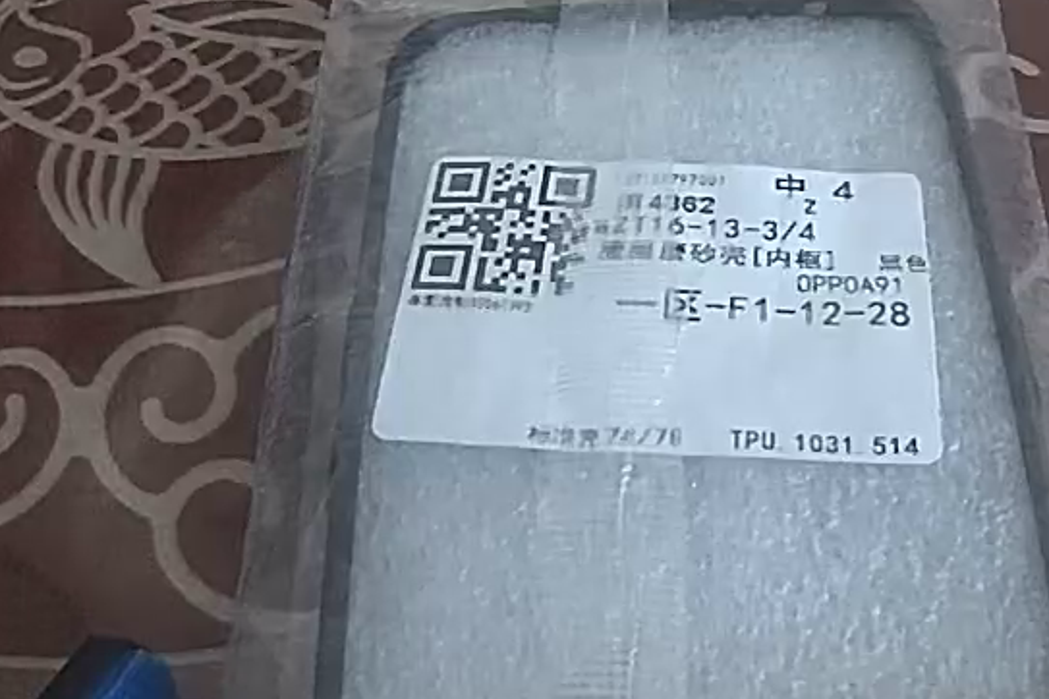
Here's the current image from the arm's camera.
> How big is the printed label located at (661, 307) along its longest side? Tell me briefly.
Probably 58 mm.
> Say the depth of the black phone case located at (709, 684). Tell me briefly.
The camera is 102 mm from the black phone case located at (709, 684).
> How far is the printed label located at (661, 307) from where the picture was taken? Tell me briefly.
The camera is 127 mm from the printed label located at (661, 307).
